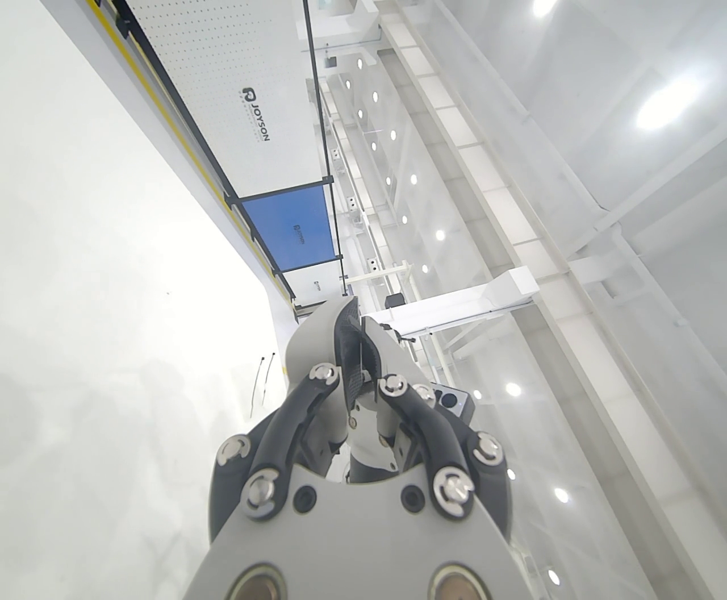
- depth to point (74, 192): 0.20 m
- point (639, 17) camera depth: 2.00 m
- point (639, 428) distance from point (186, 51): 4.35 m
